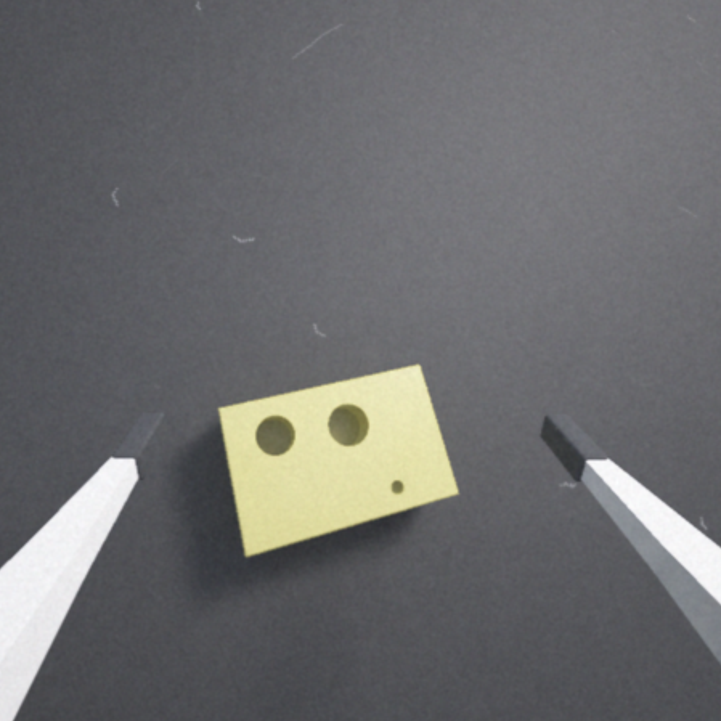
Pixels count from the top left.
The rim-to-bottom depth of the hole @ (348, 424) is 0.014 metres.
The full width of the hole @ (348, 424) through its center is 0.016 metres.
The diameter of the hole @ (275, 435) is 0.014 metres.
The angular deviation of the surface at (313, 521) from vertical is 90 deg.
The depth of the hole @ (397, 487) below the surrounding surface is 0.004 metres.
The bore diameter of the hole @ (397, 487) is 0.005 metres.
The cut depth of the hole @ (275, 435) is 0.016 metres.
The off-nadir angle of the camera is 20 deg.
